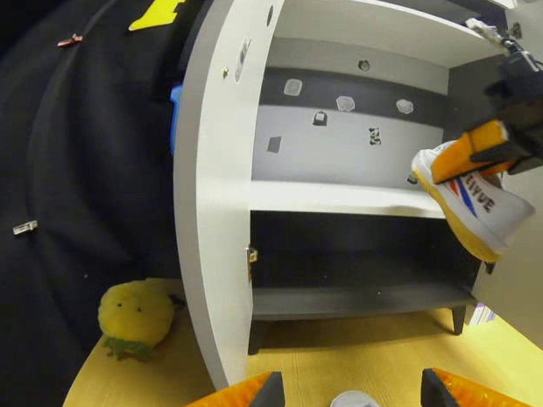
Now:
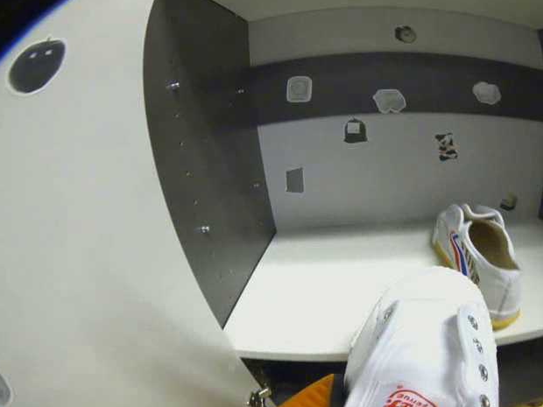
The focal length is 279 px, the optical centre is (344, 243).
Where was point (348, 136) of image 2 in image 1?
[315, 121]
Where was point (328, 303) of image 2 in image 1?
[304, 194]
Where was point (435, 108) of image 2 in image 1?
[372, 111]
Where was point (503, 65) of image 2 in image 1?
[420, 90]
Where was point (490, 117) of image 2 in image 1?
[406, 121]
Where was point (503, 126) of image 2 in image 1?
[413, 128]
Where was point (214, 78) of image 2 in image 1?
hidden
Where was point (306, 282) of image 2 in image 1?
[285, 190]
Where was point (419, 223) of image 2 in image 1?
[351, 184]
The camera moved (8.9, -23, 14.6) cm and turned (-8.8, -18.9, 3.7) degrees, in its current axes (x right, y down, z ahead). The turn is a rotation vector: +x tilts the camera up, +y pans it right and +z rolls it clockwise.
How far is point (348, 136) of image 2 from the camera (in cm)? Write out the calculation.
Match in image 1: (315, 121)
Lens distortion: too large to triangulate
Depth: about 37.9 cm
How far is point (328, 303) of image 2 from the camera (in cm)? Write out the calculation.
Match in image 1: (304, 194)
Lens distortion: too large to triangulate
Depth: about 28.4 cm
